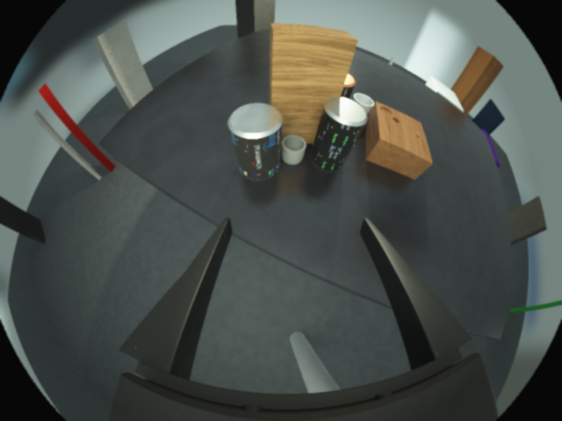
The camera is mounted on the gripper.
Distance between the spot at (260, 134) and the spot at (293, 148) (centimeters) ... 13
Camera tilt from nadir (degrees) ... 22
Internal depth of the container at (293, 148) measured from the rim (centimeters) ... 3
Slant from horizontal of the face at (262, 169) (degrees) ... 90
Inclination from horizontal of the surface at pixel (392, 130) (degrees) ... 0
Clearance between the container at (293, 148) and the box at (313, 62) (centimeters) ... 1
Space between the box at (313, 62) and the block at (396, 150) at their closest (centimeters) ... 9
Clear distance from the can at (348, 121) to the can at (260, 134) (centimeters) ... 6
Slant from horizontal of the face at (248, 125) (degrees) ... 0
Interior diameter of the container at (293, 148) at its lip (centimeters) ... 3
